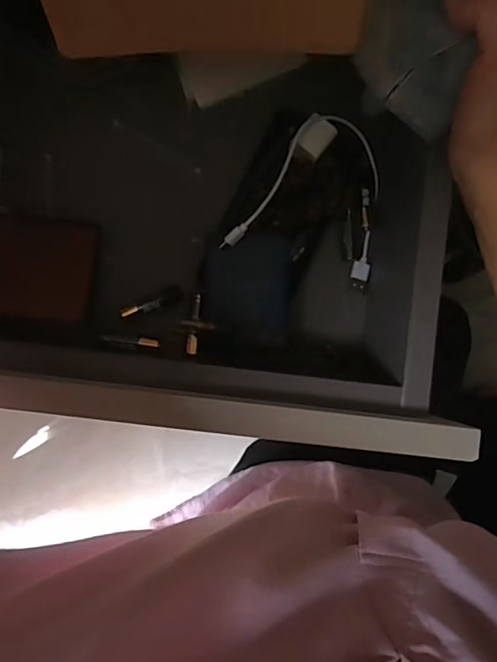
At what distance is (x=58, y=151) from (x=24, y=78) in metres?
0.058

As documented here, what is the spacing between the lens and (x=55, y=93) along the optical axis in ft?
1.288

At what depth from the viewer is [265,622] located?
7.26 inches

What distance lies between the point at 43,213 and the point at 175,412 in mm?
206

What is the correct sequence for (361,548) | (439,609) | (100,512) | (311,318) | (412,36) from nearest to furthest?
1. (439,609)
2. (361,548)
3. (412,36)
4. (311,318)
5. (100,512)

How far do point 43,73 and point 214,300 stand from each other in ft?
0.726

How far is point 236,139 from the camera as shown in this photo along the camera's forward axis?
40.2cm

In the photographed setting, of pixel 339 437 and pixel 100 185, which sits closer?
pixel 339 437

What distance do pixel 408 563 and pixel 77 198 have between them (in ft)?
1.122

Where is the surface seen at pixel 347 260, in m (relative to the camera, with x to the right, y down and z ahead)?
(0.079, -0.056, 0.398)

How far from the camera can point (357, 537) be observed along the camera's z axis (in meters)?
0.247

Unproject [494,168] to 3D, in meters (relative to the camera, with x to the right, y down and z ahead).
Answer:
(0.135, -0.089, 0.273)

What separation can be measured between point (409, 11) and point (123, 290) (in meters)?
0.261

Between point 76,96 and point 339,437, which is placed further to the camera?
point 76,96

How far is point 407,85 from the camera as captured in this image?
29.2 centimetres

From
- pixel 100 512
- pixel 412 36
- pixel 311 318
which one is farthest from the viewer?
pixel 100 512

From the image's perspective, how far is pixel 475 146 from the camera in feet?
0.899

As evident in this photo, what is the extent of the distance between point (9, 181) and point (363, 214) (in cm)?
28.0

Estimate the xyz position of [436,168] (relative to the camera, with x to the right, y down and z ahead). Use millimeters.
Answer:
(113, -97, 299)

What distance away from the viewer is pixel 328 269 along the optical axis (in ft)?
1.301

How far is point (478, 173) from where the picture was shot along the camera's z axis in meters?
0.280

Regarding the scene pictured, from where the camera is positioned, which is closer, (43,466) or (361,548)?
(361,548)

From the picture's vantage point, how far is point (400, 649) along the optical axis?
190mm
